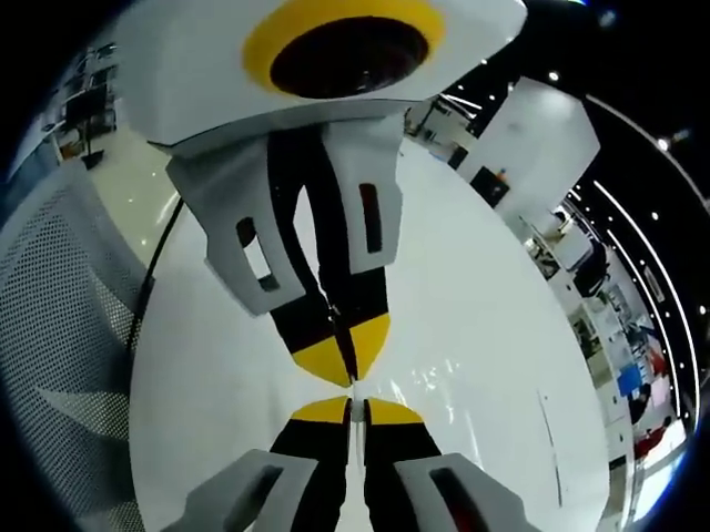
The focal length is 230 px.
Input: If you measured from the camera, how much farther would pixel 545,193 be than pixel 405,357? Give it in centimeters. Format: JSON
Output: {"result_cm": 144.2}
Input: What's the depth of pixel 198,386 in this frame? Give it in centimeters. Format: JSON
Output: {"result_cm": 14.4}
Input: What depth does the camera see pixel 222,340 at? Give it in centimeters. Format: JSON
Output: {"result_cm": 17.9}
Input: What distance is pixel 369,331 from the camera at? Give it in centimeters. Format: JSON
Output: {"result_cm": 10.5}
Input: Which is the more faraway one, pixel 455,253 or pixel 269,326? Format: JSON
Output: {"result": "pixel 455,253"}
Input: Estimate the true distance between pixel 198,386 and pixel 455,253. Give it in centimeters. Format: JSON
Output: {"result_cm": 50.1}
